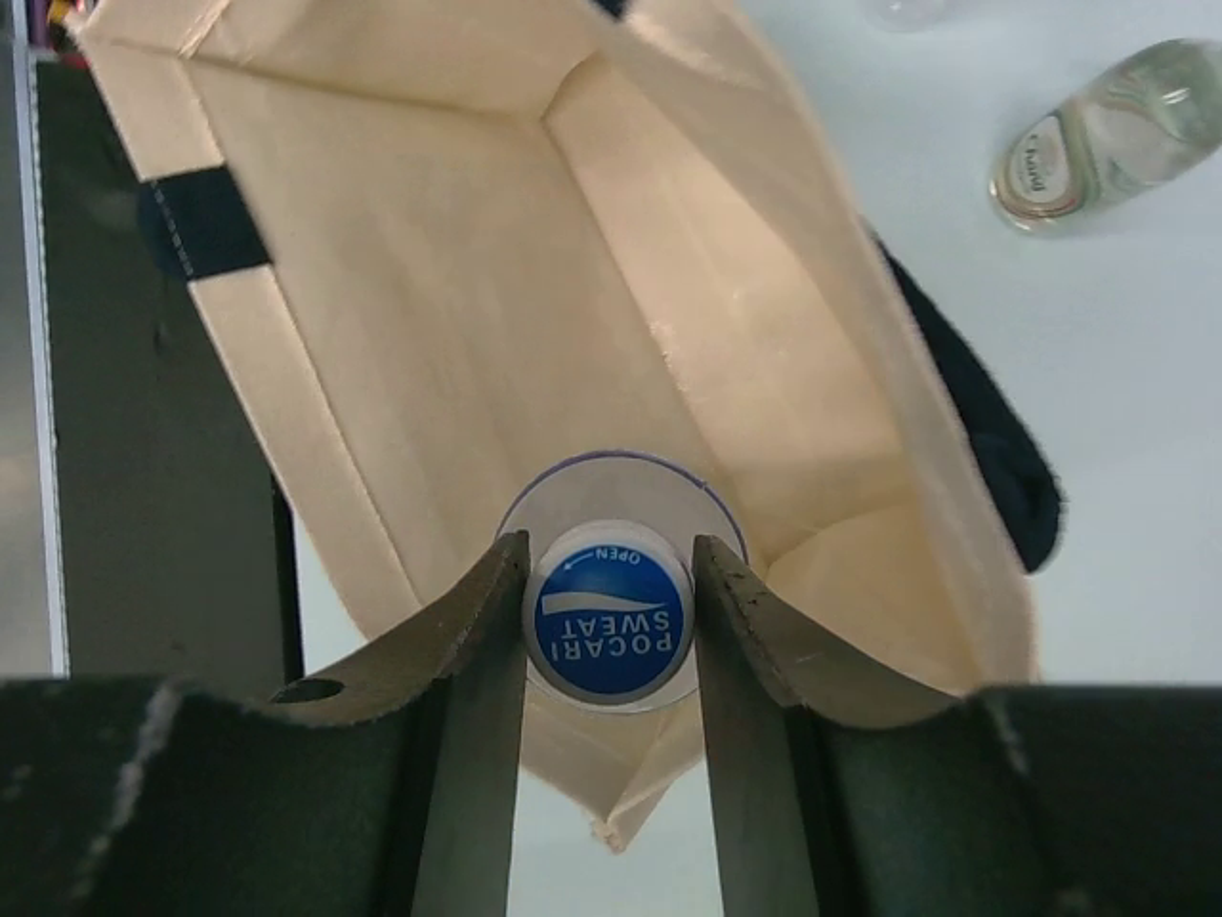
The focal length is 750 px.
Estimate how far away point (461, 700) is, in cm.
7.8
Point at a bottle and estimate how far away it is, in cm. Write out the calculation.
Position in the image: (1142, 123)
Opposite edges: (1088, 87), (1145, 190)
Span in the image = √((1145 − 1088)² + (190 − 87)²) = 118 px
Real span ≈ 6.0 cm
Distance from the camera = focal length × real span / span in the image = 750 × 6.0 / 118 = 38.1 cm
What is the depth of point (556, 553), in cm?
12.6
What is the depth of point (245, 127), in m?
0.26
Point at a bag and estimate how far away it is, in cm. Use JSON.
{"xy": [527, 281], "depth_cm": 37.6}
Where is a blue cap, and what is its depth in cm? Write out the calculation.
Position in the image: (608, 593)
Opposite edges: (608, 522), (608, 703)
Span in the image = 703 − 522 = 181 px
Real span ≈ 3.0 cm
Distance from the camera = focal length × real span / span in the image = 750 × 3.0 / 181 = 12.4 cm
